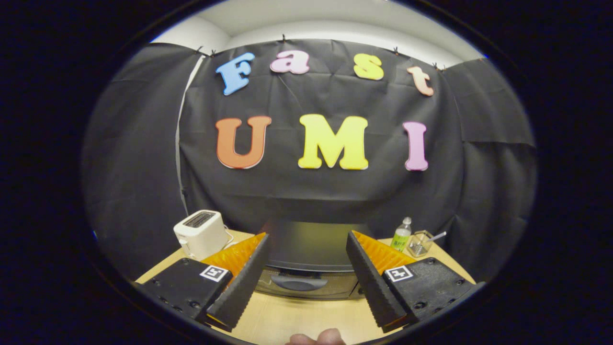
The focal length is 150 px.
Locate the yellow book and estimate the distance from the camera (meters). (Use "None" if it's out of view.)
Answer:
None
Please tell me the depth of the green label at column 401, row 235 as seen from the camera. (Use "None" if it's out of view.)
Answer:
About 0.432 m
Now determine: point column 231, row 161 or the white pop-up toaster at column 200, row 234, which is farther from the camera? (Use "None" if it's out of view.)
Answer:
Point column 231, row 161
